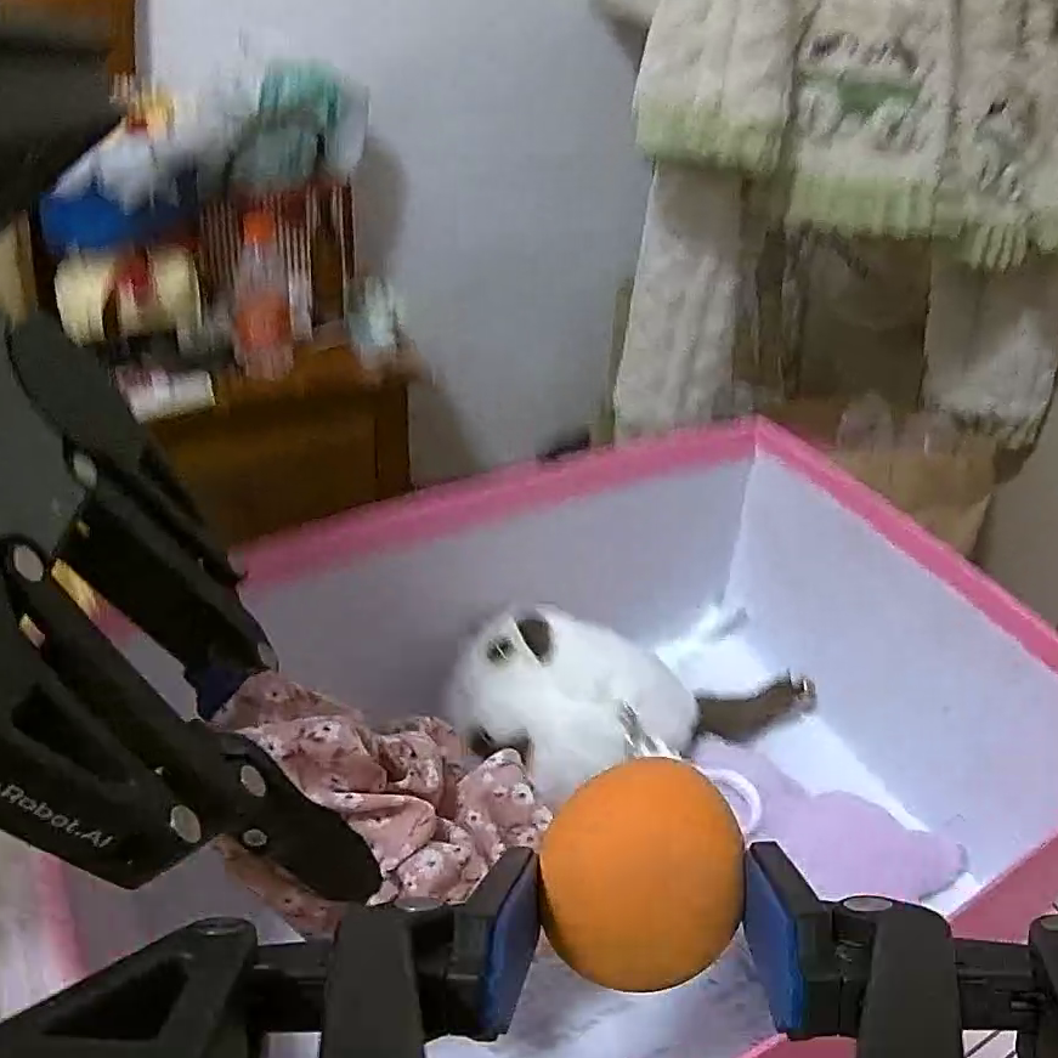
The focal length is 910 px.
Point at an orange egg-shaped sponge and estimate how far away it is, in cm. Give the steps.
Pixel: (641, 861)
Opposite edges: (640, 759), (640, 991)
Span in the image = 991 - 759 = 232 px
Physical span ≈ 3.8 cm
Distance from the camera = focal length * physical span / span in the image = 910 * 3.8 / 232 = 14.9 cm
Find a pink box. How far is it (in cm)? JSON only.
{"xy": [959, 713], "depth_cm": 30.9}
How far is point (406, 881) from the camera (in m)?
0.200
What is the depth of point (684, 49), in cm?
64.3
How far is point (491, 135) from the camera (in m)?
1.165
